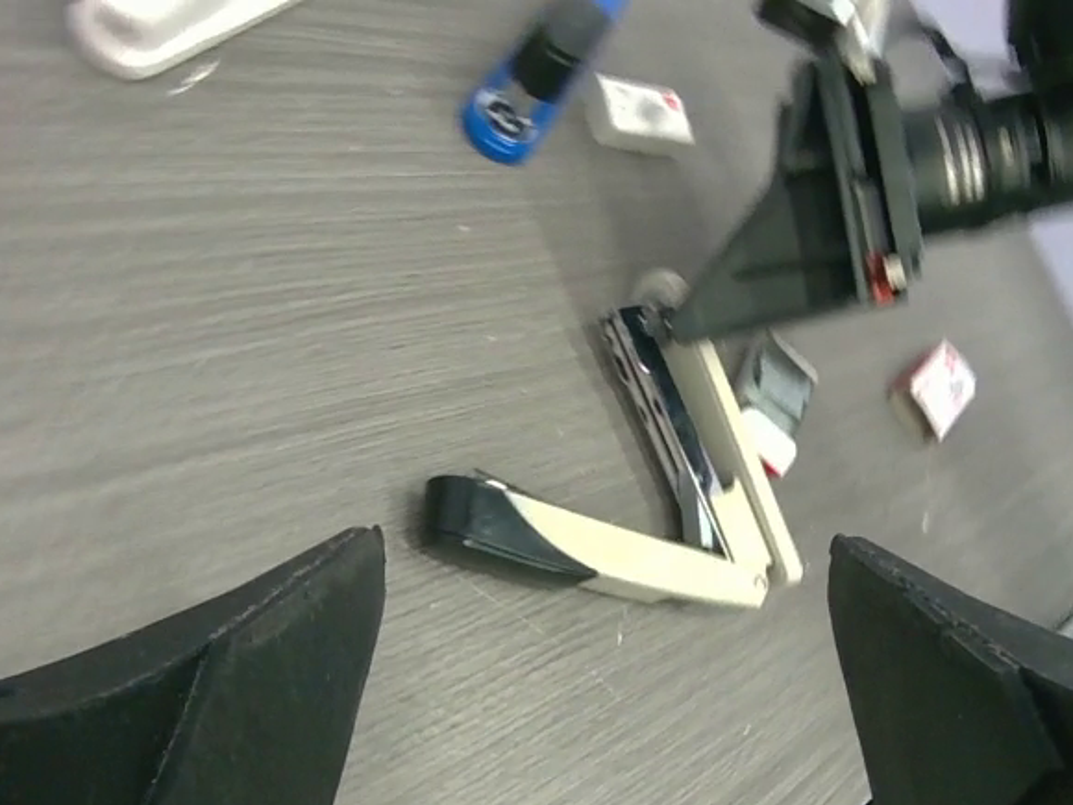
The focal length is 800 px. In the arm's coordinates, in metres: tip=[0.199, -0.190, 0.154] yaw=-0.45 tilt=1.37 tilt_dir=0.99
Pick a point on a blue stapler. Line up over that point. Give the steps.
Blue stapler: at (530, 93)
Going straight down, the gripper lands at: (365, 669)
Offset right in the picture ≈ 0.025 m
Offset up in the picture ≈ 0.238 m
Picture right, in the arm's axes = (cos(yaw), sin(yaw)) = (cos(-0.45), sin(-0.45)) = (0.900, -0.435)
Picture up, in the arm's axes = (-sin(yaw), cos(yaw)) = (0.435, 0.900)
Move = offset right × picture right + offset up × picture up = 0.025 × (0.900, -0.435) + 0.238 × (0.435, 0.900) = (0.126, 0.203) m
Goal = tip + move = (0.199, -0.190) + (0.126, 0.203) = (0.325, 0.013) m
Length of the move = √(0.126² + 0.203²) = 0.239 m
Lined up before moving (within 0.02 m)? 0.239 ≥ 0.02, so no
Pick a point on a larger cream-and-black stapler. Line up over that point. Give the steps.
Larger cream-and-black stapler: at (629, 557)
Going straight down, the gripper lands at: (365, 669)
Offset right in the picture ≈ 0.089 m
Offset up in the picture ≈ 0.048 m
Picture right, in the arm's axes = (cos(yaw), sin(yaw)) = (cos(-0.45), sin(-0.45)) = (0.900, -0.435)
Picture up, in the arm's axes = (-sin(yaw), cos(yaw)) = (0.435, 0.900)
Move = offset right × picture right + offset up × picture up = 0.089 × (0.900, -0.435) + 0.048 × (0.435, 0.900) = (0.101, 0.004) m
Goal = tip + move = (0.199, -0.190) + (0.101, 0.004) = (0.300, -0.186) m
Length of the move = √(0.101² + 0.004²) = 0.101 m
Lined up before moving (within 0.02 m)? 0.101 ≥ 0.02, so no
